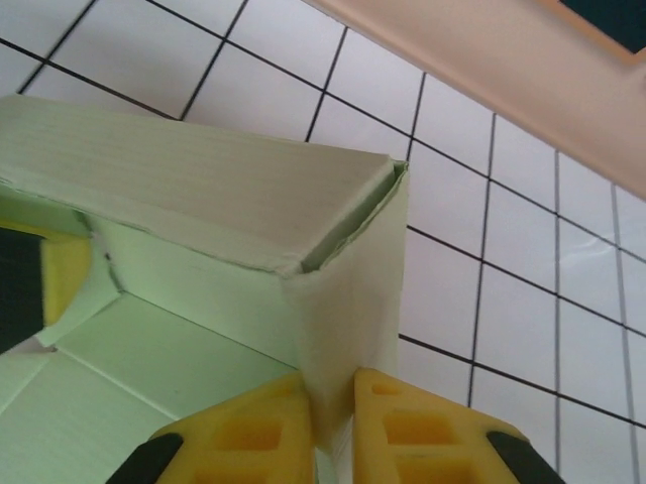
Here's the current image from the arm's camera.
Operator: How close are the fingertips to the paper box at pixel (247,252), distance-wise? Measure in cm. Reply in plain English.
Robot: From the fingertips, the distance to the paper box at pixel (247,252) comes to 4.4cm.
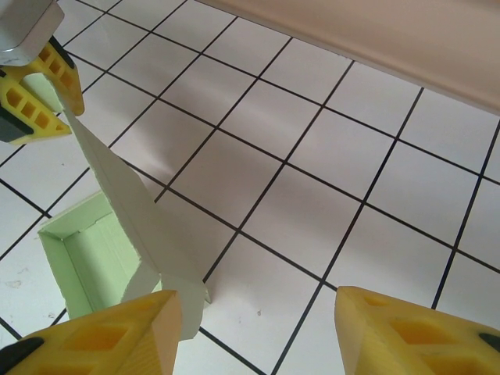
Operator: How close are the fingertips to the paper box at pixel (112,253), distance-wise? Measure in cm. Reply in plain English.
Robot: From the fingertips, the distance to the paper box at pixel (112,253) comes to 27.7cm.
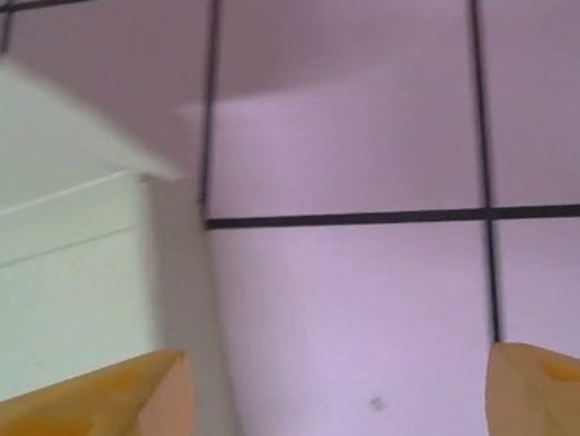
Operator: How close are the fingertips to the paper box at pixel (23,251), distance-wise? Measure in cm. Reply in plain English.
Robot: From the fingertips, the distance to the paper box comes to 17.6cm.
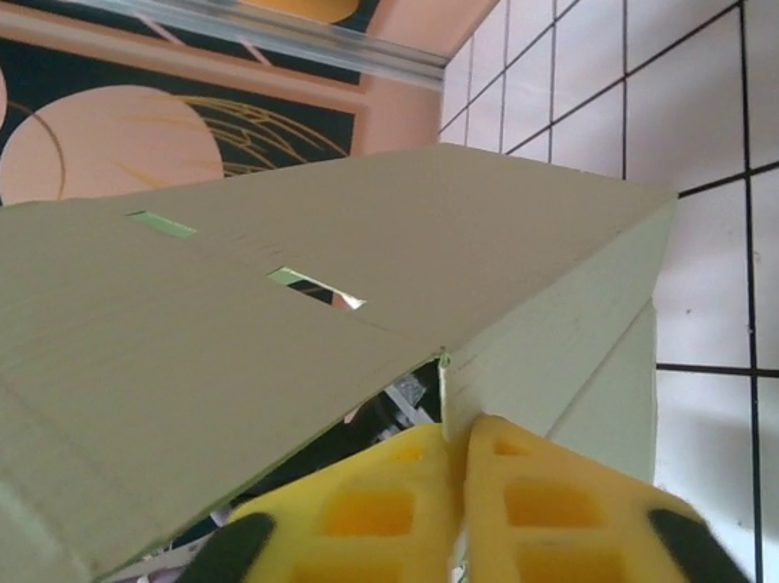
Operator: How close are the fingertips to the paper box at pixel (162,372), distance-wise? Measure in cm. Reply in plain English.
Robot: From the fingertips, the distance to the paper box comes to 4.7cm.
